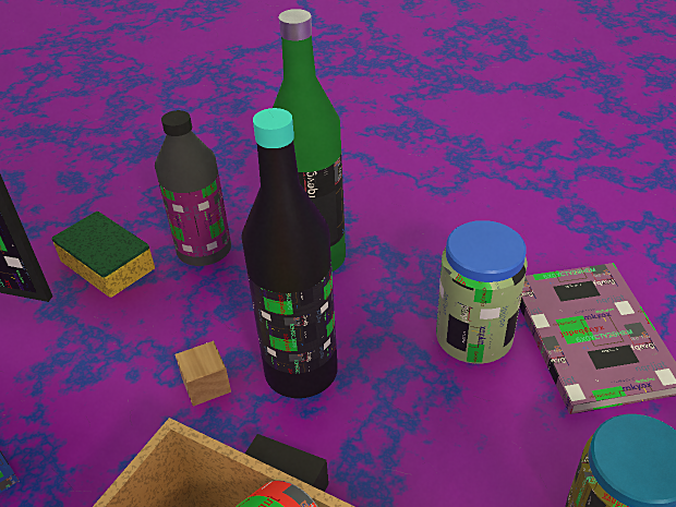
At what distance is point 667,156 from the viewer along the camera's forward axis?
3.392ft

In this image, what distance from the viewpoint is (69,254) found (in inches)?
34.68

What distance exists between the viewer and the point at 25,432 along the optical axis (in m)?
0.738

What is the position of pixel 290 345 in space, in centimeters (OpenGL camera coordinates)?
(-4.4, -8.5, -69.8)

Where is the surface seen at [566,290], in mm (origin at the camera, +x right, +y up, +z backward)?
(255, -41, -828)

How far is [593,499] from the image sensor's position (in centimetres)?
57.5

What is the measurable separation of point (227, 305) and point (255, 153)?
0.298 m

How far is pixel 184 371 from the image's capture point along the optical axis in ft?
2.409

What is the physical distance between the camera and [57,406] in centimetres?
75.9

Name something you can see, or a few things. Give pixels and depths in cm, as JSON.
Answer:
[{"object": "block", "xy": [203, 373], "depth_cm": 73.1}, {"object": "jar", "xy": [480, 291], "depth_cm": 69.9}, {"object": "bottle", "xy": [192, 193], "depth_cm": 83.2}]

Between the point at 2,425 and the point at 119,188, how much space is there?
379 mm

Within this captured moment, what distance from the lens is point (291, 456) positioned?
2.158ft

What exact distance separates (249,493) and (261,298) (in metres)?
0.168

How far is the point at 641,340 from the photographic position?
30.29 inches

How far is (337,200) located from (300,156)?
81 millimetres
